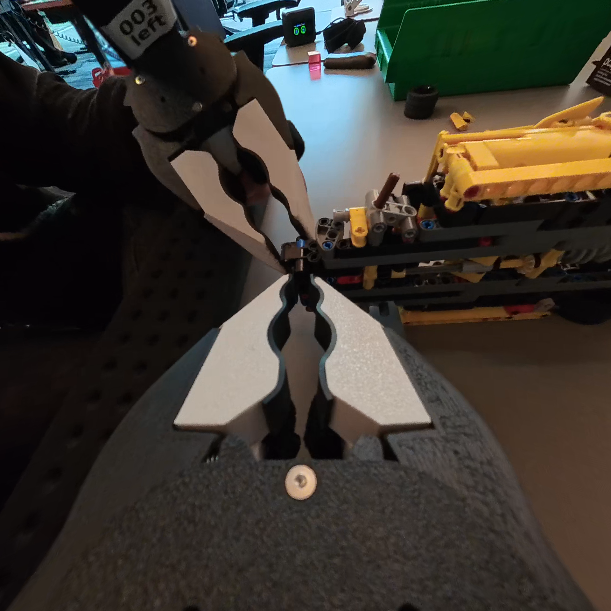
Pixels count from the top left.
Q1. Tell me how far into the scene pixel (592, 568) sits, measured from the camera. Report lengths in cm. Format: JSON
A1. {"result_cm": 12.0}

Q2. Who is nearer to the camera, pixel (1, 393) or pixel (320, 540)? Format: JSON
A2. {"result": "pixel (320, 540)"}

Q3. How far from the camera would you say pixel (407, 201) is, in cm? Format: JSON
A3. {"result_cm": 12.9}

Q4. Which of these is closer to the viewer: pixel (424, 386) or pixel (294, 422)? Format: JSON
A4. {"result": "pixel (424, 386)"}

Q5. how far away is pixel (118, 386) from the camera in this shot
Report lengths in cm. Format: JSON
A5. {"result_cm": 17.2}

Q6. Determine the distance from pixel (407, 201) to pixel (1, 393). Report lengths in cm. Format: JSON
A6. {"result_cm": 43.3}

